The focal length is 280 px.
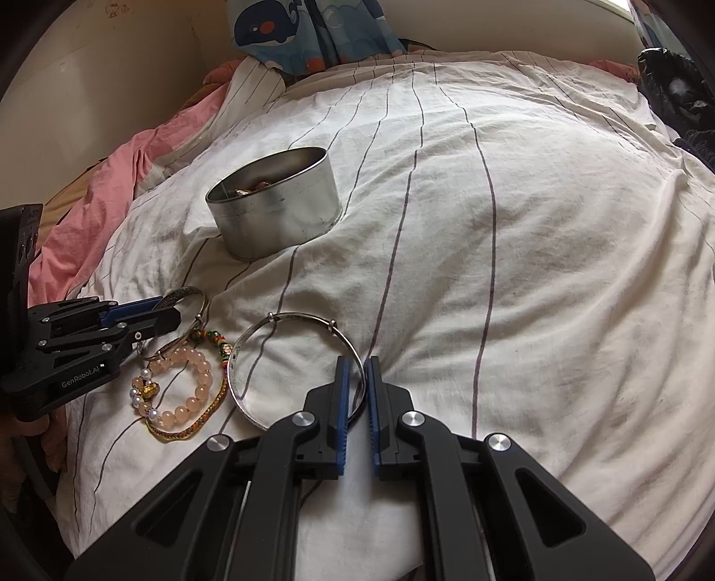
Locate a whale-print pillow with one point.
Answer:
(312, 31)

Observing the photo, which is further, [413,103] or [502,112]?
[413,103]

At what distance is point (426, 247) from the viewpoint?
0.138m

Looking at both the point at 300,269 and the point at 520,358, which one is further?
the point at 300,269

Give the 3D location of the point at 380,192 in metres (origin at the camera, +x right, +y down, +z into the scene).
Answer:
(0.015, -0.074, 0.178)

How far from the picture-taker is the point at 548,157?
159 millimetres

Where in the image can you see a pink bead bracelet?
[199,373]

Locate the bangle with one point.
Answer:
(190,293)

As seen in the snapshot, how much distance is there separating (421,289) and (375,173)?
134mm

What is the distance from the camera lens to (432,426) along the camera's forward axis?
0.237 ft

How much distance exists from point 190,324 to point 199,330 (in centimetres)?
1.3

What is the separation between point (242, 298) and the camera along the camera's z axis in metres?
0.152

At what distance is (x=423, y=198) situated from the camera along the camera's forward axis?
15.8cm

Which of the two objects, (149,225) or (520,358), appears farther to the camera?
(149,225)

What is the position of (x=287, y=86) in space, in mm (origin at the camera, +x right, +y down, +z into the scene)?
(-228, -682, 658)

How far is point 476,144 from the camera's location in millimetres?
196

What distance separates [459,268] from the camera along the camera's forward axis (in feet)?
0.420

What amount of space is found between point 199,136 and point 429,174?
60.4 centimetres

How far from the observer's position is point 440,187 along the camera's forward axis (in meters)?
0.161

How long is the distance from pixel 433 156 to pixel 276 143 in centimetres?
24.4
